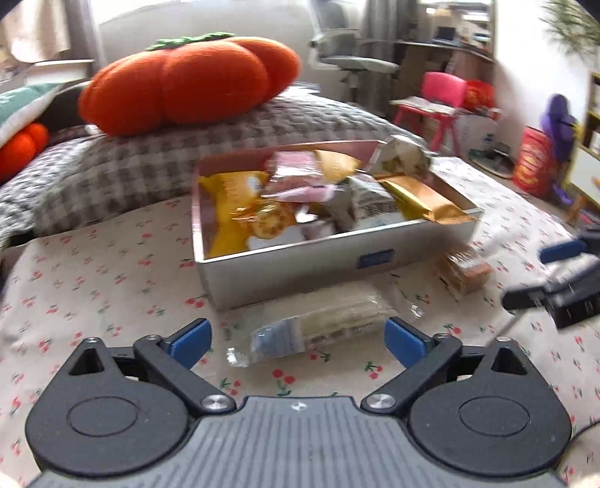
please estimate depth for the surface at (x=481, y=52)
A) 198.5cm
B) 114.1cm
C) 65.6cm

B

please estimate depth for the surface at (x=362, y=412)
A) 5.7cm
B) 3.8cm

A

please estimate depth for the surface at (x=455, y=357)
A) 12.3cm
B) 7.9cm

B

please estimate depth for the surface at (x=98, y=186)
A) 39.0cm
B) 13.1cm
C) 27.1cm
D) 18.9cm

C

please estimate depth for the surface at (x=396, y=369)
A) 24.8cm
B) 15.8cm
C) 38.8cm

B

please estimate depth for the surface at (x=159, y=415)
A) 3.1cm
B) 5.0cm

B

